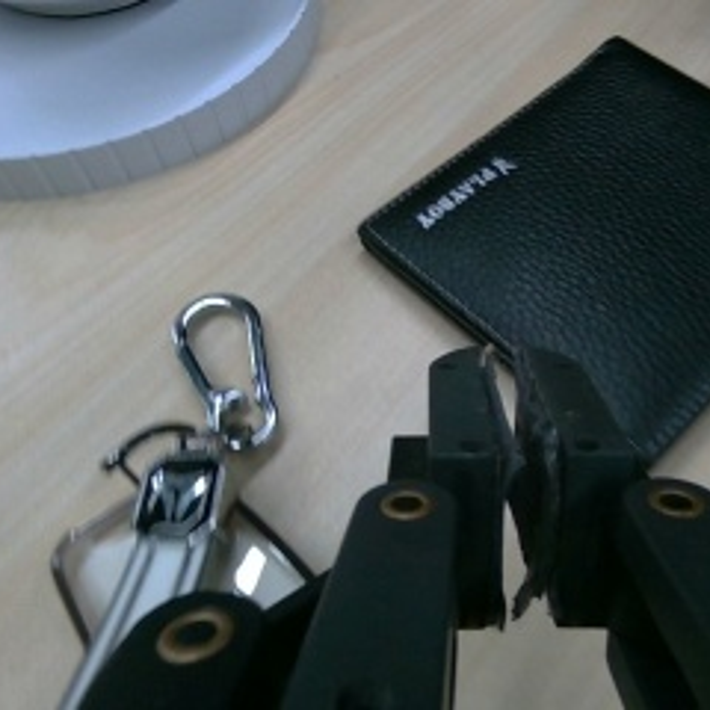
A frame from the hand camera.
Which of the image's two halves, left or right, should you print if you want the silver carabiner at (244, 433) in the print?
left
If the wallet tows the silver carabiner behind it, which way is the pair heading in the image, left or right?
right
If y grows downward from the top of the photo, does the silver carabiner have a smaller y than the wallet?
no
With pixel rows counted downward from the top edge, which has the smaller row number, the wallet or the silver carabiner?
the wallet
